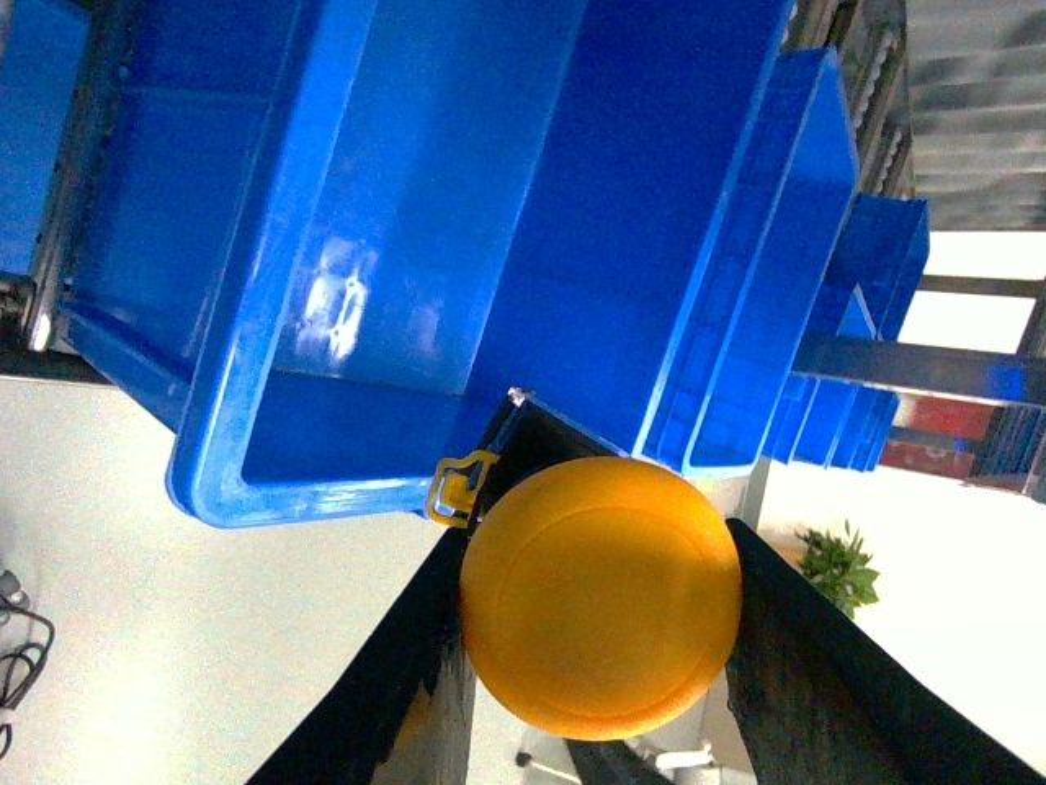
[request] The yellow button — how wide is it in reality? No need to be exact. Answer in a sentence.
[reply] From the image, the width of the yellow button is estimated at 3 cm.
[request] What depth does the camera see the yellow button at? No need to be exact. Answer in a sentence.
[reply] Along the camera's viewing axis, the yellow button is 8 cm out.
